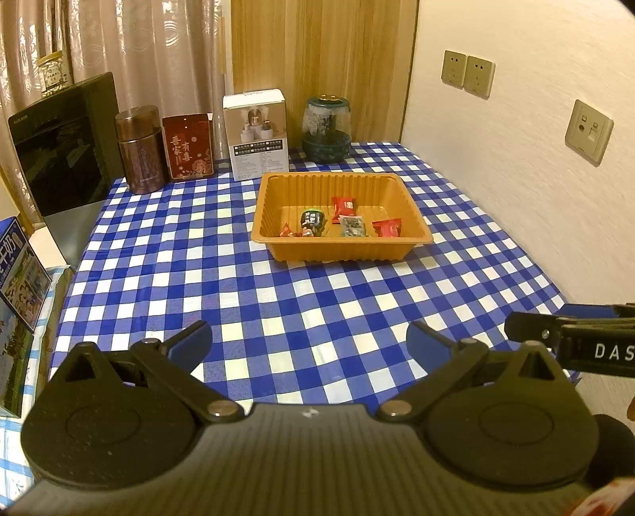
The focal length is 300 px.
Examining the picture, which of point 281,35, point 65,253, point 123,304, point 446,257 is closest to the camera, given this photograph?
point 123,304

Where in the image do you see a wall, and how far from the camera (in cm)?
(536, 179), 43.8 cm

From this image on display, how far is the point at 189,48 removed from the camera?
1.111 meters

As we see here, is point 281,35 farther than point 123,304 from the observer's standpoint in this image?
Yes

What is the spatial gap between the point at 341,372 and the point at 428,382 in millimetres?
284

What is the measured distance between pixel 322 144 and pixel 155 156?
40.0cm

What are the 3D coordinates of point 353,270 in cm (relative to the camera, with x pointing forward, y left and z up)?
(45.9, -6.9, -3.0)

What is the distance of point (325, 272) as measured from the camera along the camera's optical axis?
45.4cm

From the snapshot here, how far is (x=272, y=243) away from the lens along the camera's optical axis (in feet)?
1.349

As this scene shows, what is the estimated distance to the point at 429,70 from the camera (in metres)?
0.648

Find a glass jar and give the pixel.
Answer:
(326, 129)

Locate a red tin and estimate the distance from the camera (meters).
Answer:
[189,147], 0.605 meters

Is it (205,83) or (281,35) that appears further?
(205,83)

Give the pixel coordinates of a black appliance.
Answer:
(60,151)

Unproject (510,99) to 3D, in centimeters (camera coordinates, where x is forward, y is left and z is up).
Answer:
(44.1, -41.1, 30.9)

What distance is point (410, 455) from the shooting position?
4.4 centimetres

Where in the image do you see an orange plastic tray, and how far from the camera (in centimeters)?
[278, 250], 44.2 centimeters

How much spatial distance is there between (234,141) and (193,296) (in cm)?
36.1

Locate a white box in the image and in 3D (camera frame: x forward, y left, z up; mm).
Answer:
(256, 133), at (601, 116, 255)

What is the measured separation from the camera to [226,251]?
487 millimetres

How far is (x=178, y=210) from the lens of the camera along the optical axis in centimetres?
56.9

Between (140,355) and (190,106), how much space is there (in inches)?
62.53

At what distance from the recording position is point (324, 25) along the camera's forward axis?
0.582m
